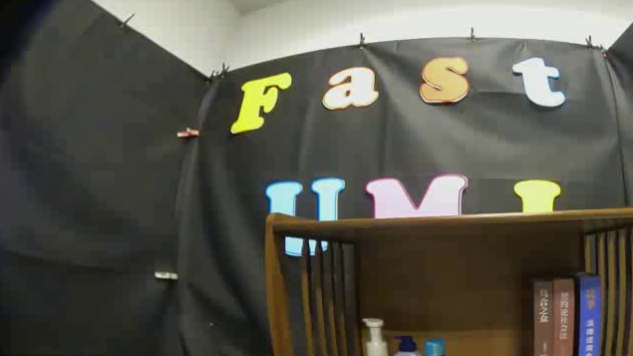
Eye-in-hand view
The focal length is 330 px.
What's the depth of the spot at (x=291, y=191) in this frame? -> 125.6 centimetres
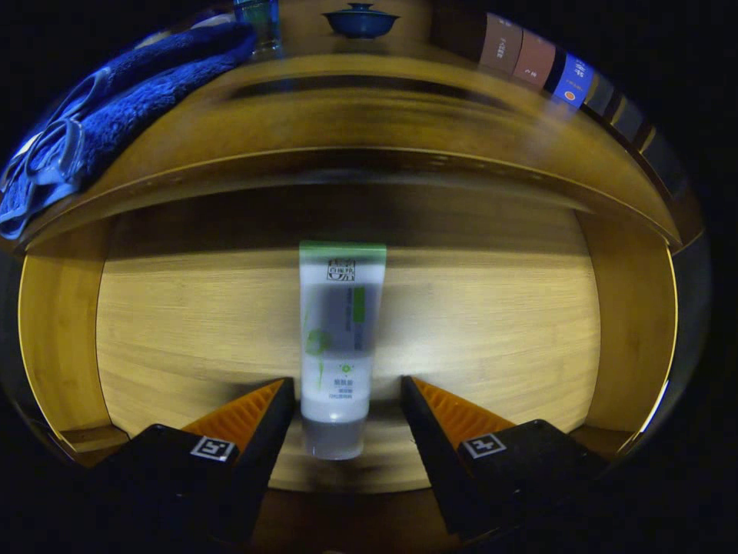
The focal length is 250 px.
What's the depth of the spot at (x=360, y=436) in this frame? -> 12.0 centimetres
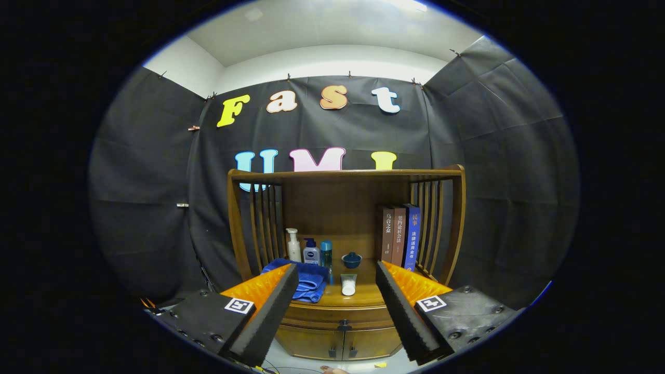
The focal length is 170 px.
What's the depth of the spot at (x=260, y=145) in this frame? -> 103.1 centimetres
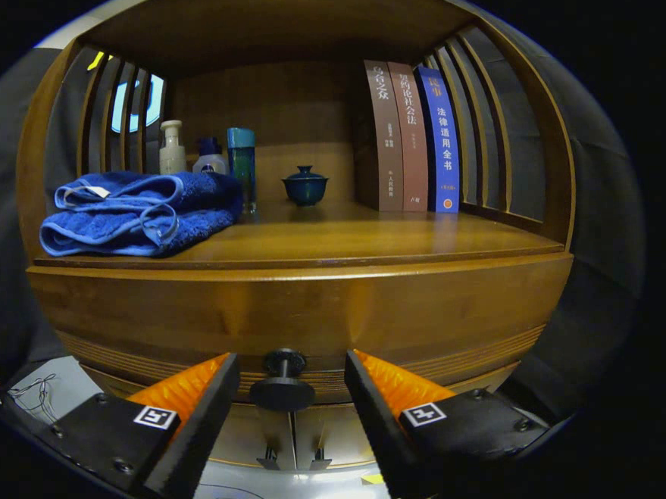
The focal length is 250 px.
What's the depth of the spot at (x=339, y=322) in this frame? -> 12.9 centimetres
